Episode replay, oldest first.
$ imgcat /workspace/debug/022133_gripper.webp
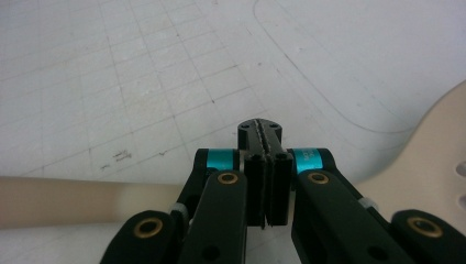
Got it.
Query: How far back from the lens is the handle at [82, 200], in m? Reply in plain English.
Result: Looks like 0.101 m.
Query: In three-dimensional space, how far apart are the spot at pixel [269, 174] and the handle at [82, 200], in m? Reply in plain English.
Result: approx 0.082 m
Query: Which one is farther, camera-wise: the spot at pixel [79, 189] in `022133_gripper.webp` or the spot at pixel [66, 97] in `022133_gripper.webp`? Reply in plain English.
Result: The spot at pixel [66, 97] in `022133_gripper.webp` is further.
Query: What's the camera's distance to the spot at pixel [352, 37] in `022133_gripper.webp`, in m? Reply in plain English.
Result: Its depth is about 0.157 m.
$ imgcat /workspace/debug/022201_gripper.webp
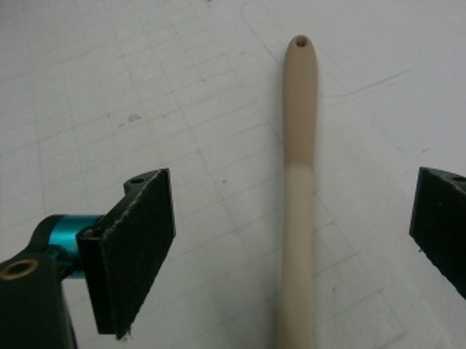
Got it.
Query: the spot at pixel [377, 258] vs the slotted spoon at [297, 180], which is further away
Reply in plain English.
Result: Looks like the slotted spoon at [297, 180].
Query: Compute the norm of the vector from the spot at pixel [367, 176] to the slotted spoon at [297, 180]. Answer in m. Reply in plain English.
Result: roughly 0.040 m
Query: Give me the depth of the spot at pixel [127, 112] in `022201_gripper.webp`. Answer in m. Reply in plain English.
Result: Maybe 0.223 m.
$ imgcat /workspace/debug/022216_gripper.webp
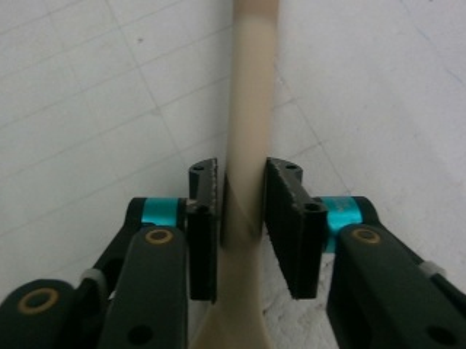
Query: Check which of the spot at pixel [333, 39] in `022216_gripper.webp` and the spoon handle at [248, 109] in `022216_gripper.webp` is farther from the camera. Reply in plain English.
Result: The spot at pixel [333, 39] in `022216_gripper.webp` is further away.
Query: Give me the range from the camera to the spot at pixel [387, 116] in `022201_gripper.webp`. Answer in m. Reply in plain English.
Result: Around 0.192 m.
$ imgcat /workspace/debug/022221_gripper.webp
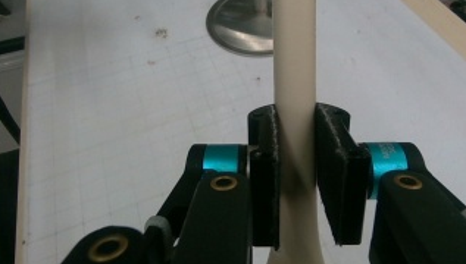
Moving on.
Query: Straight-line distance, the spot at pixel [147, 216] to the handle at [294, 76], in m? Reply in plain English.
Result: roughly 0.242 m
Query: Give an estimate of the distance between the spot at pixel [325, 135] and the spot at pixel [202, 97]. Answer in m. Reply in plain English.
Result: Approximately 0.287 m.
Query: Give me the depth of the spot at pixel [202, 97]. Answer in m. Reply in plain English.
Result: Depth: 0.367 m.
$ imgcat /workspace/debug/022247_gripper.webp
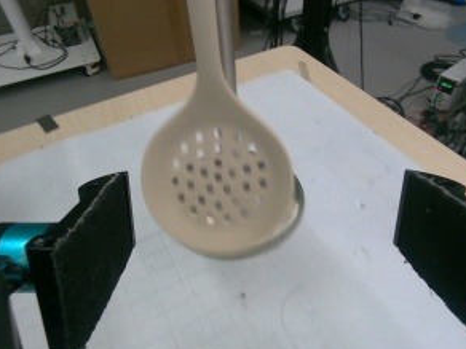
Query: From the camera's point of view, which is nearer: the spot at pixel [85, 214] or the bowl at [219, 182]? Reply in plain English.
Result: Should be the spot at pixel [85, 214].
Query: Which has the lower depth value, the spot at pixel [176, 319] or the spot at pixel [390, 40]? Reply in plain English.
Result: That's the spot at pixel [176, 319].
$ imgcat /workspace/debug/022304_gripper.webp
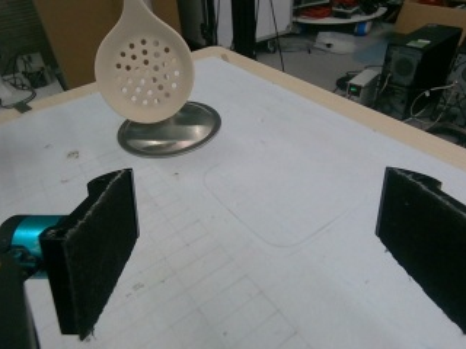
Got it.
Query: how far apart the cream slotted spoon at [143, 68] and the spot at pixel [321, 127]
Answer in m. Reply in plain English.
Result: 0.241 m or so.
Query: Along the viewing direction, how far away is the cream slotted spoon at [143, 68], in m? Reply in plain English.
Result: The depth is 0.327 m.
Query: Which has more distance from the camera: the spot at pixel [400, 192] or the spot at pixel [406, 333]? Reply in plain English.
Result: The spot at pixel [406, 333] is deeper.
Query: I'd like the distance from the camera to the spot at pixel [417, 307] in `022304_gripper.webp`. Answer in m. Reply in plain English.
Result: Approximately 0.236 m.
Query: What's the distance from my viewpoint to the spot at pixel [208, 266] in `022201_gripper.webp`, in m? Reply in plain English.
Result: Approximately 0.158 m.
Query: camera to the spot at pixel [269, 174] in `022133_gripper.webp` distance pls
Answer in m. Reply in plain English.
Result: 0.074 m from the camera.
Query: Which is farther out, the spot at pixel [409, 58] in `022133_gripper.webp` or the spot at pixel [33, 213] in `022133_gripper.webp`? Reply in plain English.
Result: The more distant is the spot at pixel [409, 58] in `022133_gripper.webp`.
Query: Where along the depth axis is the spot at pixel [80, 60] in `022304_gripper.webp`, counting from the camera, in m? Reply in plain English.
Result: Roughly 1.752 m from the viewpoint.
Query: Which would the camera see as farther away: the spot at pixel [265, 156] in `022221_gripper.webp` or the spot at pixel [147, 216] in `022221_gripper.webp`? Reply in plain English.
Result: The spot at pixel [147, 216] in `022221_gripper.webp` is further away.
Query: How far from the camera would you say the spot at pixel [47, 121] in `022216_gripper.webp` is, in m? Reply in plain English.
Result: Roughly 0.114 m from the viewpoint.
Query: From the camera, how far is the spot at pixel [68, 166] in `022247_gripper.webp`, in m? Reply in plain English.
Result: Estimated at 0.425 m.
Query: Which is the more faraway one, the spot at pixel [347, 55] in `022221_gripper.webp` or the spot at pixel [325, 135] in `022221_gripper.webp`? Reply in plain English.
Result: That would be the spot at pixel [347, 55] in `022221_gripper.webp`.
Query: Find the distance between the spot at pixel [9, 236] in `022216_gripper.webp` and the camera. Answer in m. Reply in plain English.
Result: Approximately 0.105 m.
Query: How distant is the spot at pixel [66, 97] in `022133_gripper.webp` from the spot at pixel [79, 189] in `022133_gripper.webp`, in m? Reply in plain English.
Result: The distance is about 0.071 m.
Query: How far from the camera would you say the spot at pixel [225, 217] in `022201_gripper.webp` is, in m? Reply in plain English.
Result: About 0.171 m.
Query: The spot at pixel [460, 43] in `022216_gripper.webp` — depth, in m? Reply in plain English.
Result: It's 0.130 m away.
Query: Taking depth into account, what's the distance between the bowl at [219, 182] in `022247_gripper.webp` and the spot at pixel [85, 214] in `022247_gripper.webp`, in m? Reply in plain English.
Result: About 0.164 m, straight-line.
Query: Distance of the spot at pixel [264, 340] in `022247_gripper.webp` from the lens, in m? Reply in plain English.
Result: Its depth is about 0.268 m.
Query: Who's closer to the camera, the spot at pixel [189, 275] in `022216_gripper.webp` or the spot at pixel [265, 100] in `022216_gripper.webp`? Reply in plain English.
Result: The spot at pixel [189, 275] in `022216_gripper.webp`.
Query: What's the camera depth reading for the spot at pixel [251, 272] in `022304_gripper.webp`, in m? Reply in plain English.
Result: 0.265 m.
